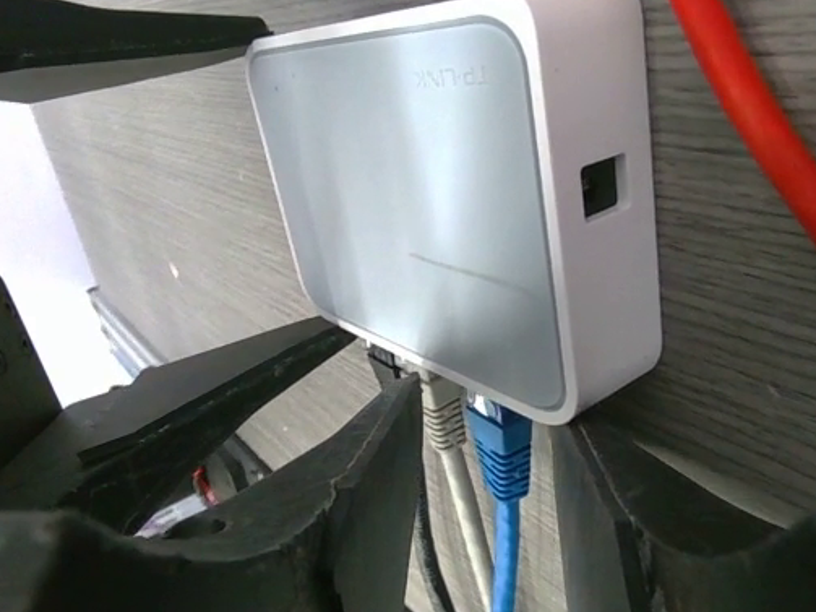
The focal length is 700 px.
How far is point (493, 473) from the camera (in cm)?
15.8
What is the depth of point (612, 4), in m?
0.10
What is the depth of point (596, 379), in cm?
11.5
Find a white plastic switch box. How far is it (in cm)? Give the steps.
Pixel: (453, 112)
Edge pixels: (438, 4), (495, 399)
Size in the image = sqrt((495 - 438)^2 + (399 - 4)^2) = 399 px
True size: about 6.8 cm
Depth = focal length * true size / size in the image = 700 * 6.8 / 399 = 11.9 cm
